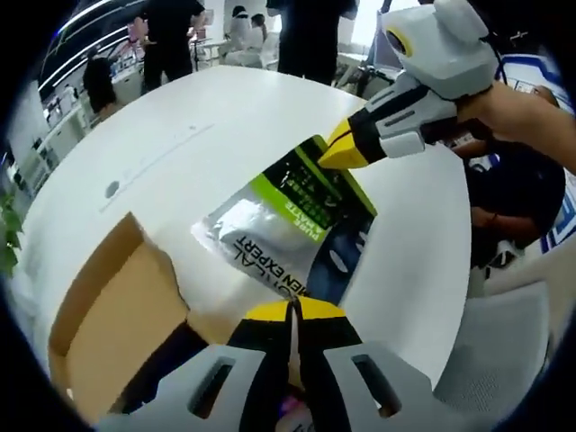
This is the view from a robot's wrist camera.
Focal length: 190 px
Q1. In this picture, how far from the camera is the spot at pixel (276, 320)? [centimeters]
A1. 7.7 centimeters

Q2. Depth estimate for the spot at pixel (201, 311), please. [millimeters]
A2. 161 millimeters

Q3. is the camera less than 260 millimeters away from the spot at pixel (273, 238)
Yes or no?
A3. yes

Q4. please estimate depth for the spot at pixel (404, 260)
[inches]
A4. 8.5 inches

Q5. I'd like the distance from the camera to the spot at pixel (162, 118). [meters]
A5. 0.370 meters

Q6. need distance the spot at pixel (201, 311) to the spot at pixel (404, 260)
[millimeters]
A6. 250 millimeters

